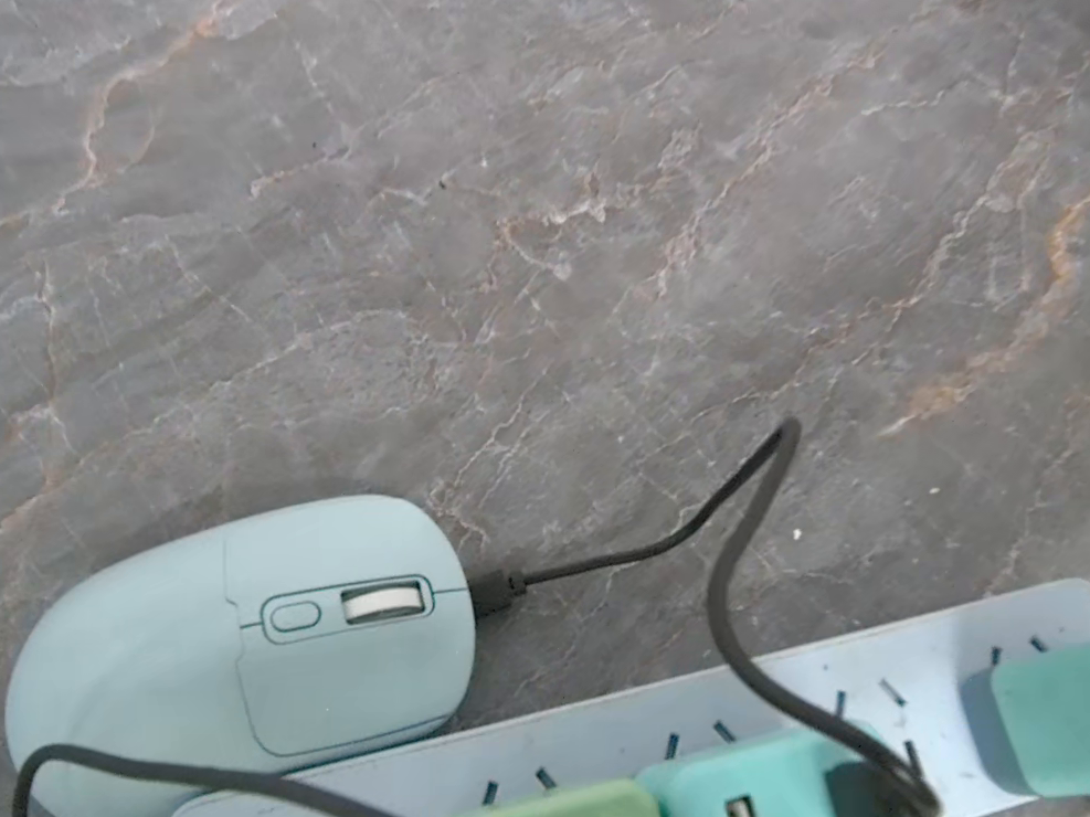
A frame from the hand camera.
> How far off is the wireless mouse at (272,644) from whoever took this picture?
Maybe 16.1 cm.
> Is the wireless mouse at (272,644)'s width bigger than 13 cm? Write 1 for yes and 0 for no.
0
